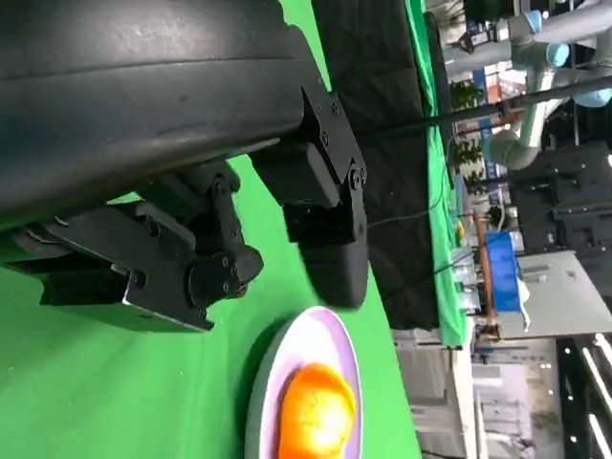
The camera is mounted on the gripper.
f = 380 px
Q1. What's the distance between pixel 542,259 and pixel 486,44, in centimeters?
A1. Around 93 cm, point to point.

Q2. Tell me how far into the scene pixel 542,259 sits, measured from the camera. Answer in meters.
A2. Around 1.62 m.

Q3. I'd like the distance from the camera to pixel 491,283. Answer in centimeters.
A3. Somewhere near 109 cm.

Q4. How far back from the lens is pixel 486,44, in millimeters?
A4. About 1382 mm from the camera.

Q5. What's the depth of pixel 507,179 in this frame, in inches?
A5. 93 in.

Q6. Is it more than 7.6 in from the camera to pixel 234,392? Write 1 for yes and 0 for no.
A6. 1

